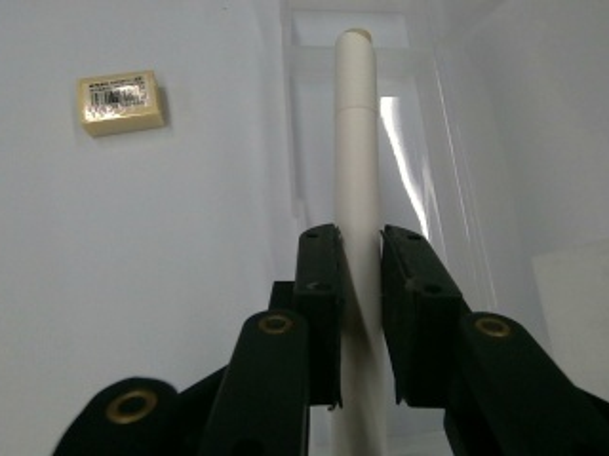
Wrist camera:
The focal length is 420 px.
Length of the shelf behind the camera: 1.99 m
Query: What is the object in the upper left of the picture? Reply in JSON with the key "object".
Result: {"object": "small cream-yellow block with a barcode label"}
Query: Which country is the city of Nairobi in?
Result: Nairobi is in Kenya.
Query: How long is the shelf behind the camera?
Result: The shelf behind the camera is 1.99 m long.
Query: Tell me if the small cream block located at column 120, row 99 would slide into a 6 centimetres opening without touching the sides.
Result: Yes.
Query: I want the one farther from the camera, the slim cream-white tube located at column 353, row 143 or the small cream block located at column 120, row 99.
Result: The small cream block.
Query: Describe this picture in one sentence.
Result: A black two-fingered gripper holds a slim whitish tube over a clear plastic tray on a pale surface, with a small labelled block off to one side.
